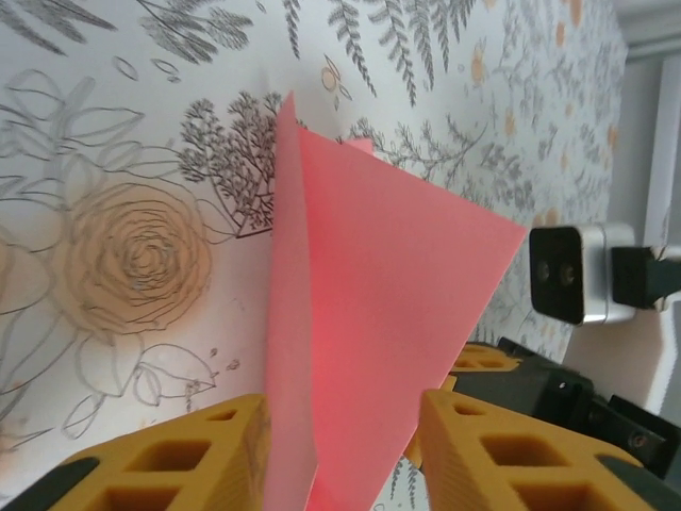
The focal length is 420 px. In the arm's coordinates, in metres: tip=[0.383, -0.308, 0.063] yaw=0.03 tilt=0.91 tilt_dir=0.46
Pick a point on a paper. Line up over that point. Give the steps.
Paper: at (408, 261)
Where the gripper would land: (217, 361)
Error right in the image ~ 0.039 m
Error up in the image ~ 0.029 m
Image right, in the arm's axes = (cos(yaw), sin(yaw)) = (cos(0.03), sin(0.03)) = (1.000, 0.030)
Image up, in the arm's axes = (-sin(yaw), cos(yaw)) = (-0.030, 1.000)
Move = error right * image right + error up * image up = 0.039 * (1.000, 0.030) + 0.029 * (-0.030, 1.000) = (0.038, 0.030) m
New position = tip + move = (0.383, -0.308) + (0.038, 0.030) = (0.421, -0.278) m
Distance to move = sqrt(0.038**2 + 0.030**2) = 0.048 m
Lined up before moving (within 0.02 m)? 0.048 >= 0.02, so no
